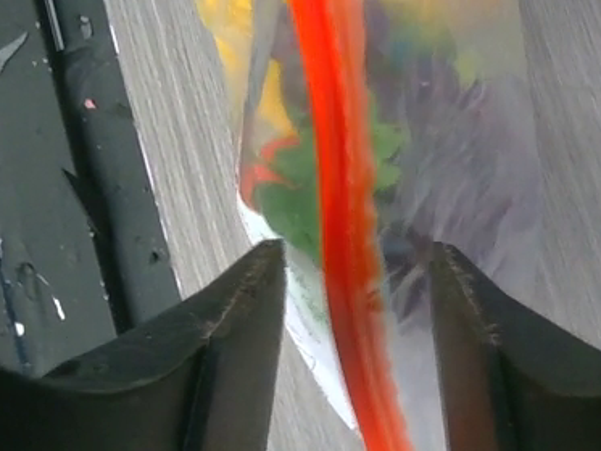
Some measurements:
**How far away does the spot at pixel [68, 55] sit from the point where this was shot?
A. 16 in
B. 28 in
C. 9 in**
A

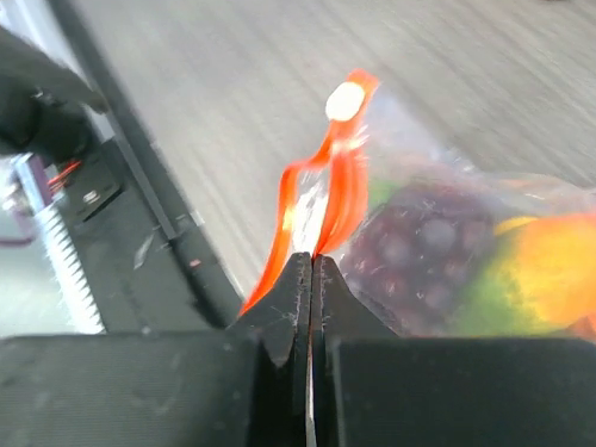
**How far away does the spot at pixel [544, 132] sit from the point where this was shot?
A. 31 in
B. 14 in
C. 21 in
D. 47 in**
B

